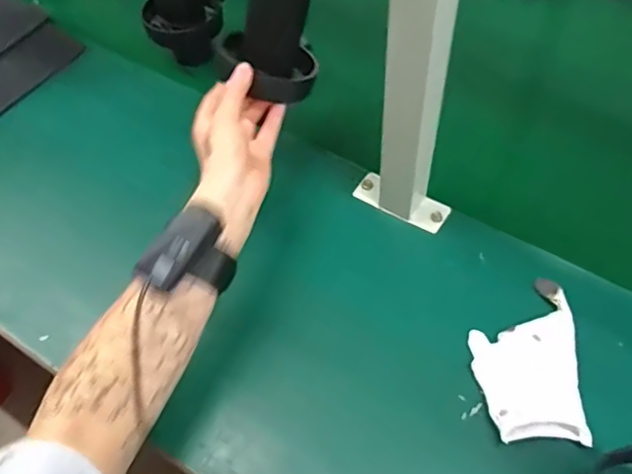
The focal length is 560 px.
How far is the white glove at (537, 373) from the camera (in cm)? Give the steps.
Endpoints: (537, 278), (562, 439)
Physical size ≈ 14.2 cm
Size in pixels = √((562 - 537)² + (439 - 278)²) = 163 px
Depth = focal length × physical size / size in pixels = 560 × 14.2 / 163 = 48.8 cm
